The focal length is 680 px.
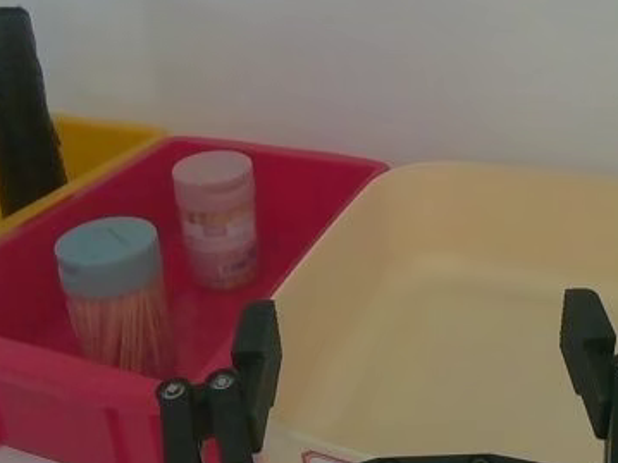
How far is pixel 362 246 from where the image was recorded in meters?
0.394

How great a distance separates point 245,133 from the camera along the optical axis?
564 mm

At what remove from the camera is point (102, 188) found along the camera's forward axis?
45.1 cm

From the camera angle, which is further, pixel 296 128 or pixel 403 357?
pixel 296 128

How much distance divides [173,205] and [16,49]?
0.146 m

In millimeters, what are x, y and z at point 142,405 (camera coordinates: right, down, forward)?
(-63, 66, 276)

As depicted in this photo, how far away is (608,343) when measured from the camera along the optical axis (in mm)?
150

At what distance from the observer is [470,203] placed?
1.385 ft

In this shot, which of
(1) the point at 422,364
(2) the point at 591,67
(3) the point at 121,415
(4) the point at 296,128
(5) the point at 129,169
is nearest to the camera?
(3) the point at 121,415

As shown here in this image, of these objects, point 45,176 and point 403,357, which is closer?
point 403,357

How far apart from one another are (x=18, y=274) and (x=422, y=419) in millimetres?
234

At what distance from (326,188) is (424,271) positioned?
88 mm

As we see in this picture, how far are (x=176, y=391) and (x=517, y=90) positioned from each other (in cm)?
36.5

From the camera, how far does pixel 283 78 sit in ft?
1.730

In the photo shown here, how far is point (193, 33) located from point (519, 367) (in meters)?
0.359

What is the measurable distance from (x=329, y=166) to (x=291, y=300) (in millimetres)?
156

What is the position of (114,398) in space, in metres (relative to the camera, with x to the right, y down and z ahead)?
(-0.074, 0.064, 0.281)

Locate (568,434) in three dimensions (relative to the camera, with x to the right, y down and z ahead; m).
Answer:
(0.127, 0.099, 0.325)

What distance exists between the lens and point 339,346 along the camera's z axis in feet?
1.230

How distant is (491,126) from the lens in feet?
1.535

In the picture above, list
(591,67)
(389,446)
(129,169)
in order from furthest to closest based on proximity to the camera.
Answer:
(129,169) > (591,67) > (389,446)

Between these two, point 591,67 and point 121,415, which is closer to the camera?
point 121,415

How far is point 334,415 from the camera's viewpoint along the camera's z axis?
1.141 feet
